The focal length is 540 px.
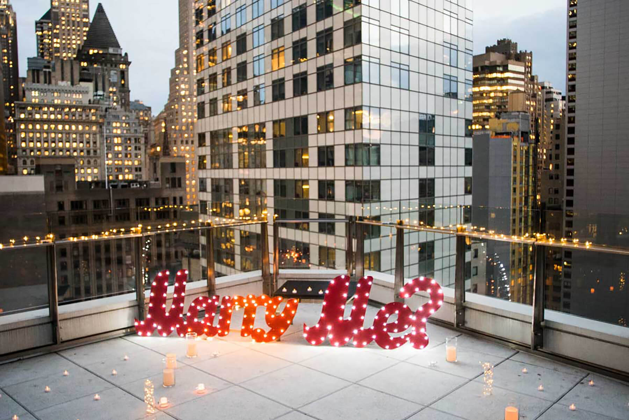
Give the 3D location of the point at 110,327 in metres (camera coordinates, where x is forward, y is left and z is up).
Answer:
(11.42, 4.35, -2.50)

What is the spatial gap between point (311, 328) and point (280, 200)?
11.8 meters

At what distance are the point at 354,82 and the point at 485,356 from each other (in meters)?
41.8

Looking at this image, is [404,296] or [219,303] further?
[219,303]

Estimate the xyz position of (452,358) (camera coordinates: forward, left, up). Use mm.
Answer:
(9672, -2498, -2681)

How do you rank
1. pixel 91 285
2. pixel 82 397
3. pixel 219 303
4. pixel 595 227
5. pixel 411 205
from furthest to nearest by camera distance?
pixel 411 205, pixel 91 285, pixel 219 303, pixel 595 227, pixel 82 397

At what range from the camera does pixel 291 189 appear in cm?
5712

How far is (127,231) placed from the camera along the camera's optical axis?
12.2 meters

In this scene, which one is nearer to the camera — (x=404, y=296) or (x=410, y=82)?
(x=404, y=296)

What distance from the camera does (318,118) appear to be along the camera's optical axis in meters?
53.5

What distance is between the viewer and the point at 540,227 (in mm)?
10602

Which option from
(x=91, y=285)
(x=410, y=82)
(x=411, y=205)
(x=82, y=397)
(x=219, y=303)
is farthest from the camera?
(x=410, y=82)

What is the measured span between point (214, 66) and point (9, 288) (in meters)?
63.0

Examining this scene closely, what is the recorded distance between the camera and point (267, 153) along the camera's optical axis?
6100 cm

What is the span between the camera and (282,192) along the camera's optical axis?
5878 cm

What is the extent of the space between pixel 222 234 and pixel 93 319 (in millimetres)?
24028

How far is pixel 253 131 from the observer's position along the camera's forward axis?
6312 cm

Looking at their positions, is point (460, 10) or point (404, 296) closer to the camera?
point (404, 296)

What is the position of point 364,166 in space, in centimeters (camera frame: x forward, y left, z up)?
(4894, -459, 395)

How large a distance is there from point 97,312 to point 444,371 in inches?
280

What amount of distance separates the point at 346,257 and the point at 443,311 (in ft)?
11.2

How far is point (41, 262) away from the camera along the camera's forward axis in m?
13.1

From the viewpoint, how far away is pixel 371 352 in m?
10.3
